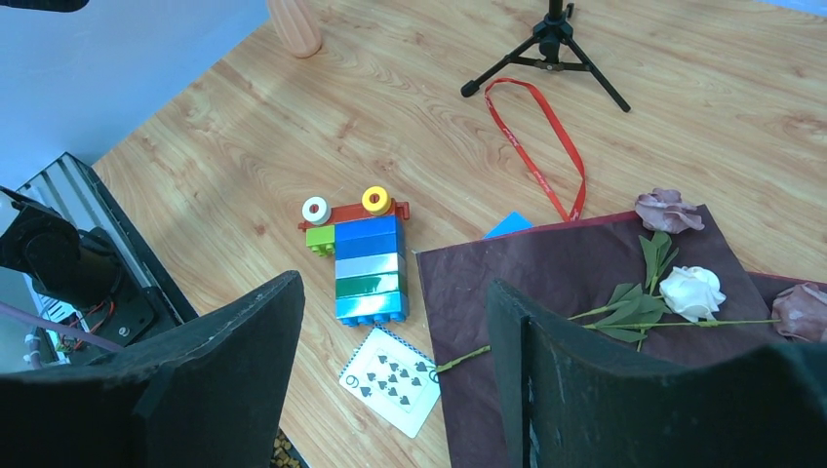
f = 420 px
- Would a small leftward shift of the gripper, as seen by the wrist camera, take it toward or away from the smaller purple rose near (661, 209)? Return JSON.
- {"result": "away from"}
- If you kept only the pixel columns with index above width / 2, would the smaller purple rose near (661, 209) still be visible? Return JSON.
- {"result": "yes"}
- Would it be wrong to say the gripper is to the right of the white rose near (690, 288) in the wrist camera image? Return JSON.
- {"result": "yes"}
